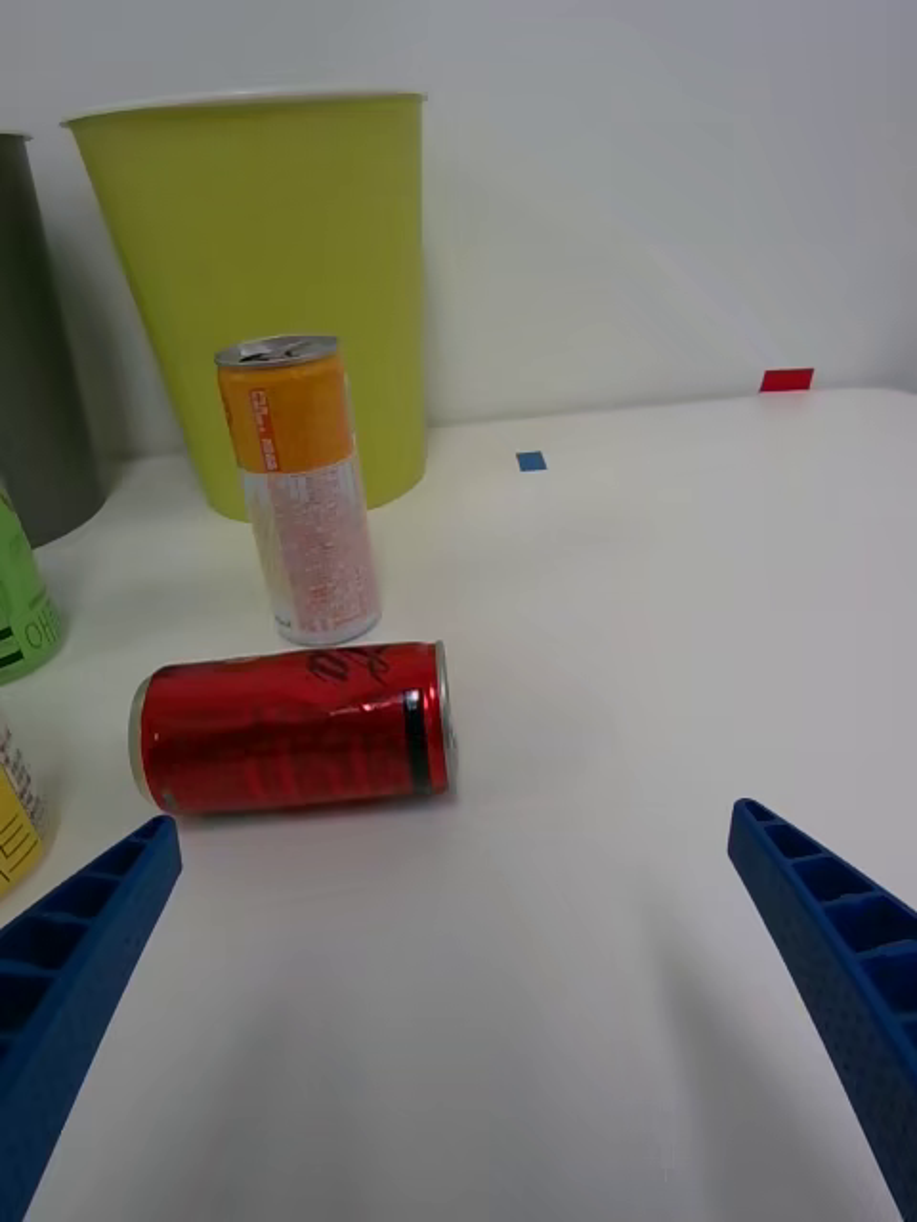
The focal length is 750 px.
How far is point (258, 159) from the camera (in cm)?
37.0
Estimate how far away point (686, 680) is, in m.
0.317
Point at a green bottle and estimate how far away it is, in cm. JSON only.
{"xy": [29, 625], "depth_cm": 35.1}
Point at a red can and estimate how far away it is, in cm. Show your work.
Pixel: (306, 728)
Endpoints: (131, 748), (448, 713)
Size in the image = √((448 - 131)² + (748 - 713)²) = 319 px
Real size ≈ 10.6 cm
Depth = focal length · real size / size in the image = 750 · 10.6 / 319 = 24.9 cm
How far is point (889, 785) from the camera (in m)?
0.259
